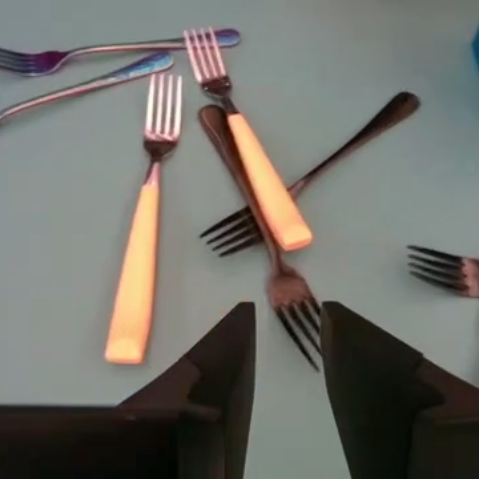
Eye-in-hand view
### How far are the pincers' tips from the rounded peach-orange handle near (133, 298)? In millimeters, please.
approximately 141 mm

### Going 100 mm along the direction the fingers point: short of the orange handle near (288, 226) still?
yep

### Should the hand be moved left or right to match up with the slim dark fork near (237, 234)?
left

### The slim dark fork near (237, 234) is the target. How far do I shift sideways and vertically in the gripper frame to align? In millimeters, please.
left by 16 mm / down by 30 mm

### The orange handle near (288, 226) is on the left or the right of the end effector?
right

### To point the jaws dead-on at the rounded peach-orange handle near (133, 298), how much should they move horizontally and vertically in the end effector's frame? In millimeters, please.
left by 71 mm / down by 51 mm

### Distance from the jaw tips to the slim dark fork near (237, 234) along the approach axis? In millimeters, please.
approximately 153 mm

